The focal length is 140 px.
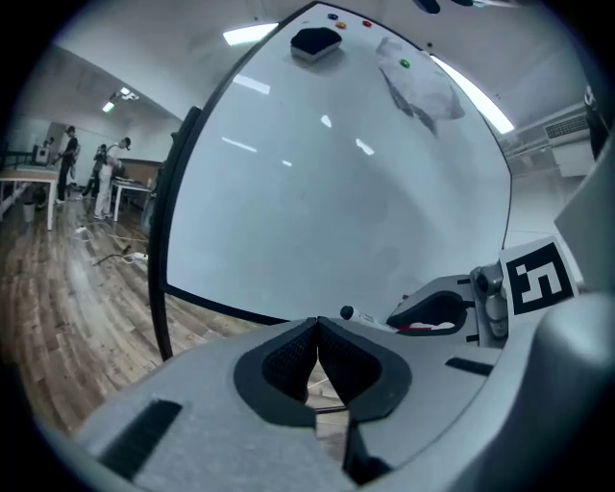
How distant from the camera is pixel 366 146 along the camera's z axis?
0.188 metres

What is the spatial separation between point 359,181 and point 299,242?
0.415ft

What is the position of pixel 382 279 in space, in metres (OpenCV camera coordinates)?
(0.125, 0.060, 0.244)

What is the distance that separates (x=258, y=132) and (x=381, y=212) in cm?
21.6

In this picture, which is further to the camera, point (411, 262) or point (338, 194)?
point (411, 262)

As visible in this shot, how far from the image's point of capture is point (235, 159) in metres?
0.165

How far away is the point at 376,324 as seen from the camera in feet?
0.483

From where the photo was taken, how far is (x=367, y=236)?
220mm

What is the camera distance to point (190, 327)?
925mm

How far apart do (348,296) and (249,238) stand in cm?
18.3

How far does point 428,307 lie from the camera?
145 mm

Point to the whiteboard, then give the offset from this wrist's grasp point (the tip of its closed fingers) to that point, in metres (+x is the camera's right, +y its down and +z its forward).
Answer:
(336, 191), offset (0.026, -0.130, 0.087)

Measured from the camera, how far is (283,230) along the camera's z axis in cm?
19.7

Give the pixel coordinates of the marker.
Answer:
[370, 318]

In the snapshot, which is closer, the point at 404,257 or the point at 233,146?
the point at 233,146

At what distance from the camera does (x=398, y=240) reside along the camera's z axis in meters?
0.231

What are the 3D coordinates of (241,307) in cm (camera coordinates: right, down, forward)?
(-11.4, 9.8, 21.0)

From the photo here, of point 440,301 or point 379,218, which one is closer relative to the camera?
point 440,301

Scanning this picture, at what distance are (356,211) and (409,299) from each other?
0.469ft
